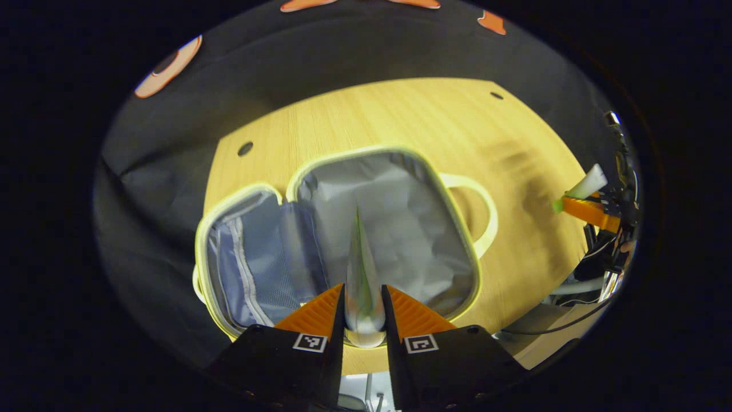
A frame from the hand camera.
The pale yellow suitcase at 463,229 appears at a camera distance of 21.0 cm.
Measured point to point, pixel 432,275 and the pale yellow suitcase at 463,229 are 9.2 cm apart.
In the depth comparison of pixel 346,201 and pixel 270,279, the closer one is pixel 270,279.
